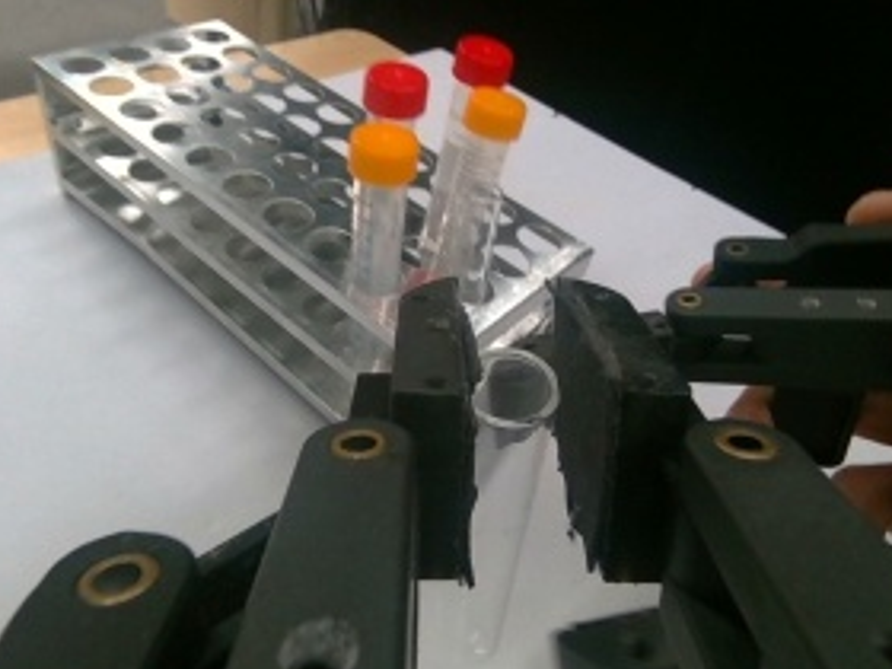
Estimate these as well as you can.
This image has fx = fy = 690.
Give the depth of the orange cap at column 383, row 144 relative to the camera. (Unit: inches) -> 7.8 inches
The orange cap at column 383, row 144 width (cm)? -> 1.9 centimetres
